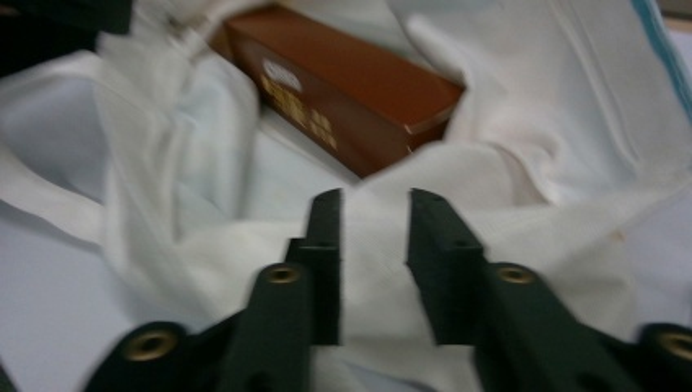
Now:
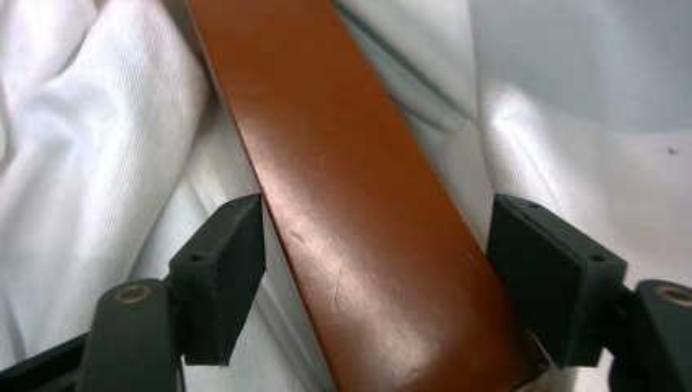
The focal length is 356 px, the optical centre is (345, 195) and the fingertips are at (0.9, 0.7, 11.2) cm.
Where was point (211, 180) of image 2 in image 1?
[275, 132]
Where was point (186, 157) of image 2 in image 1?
[258, 120]
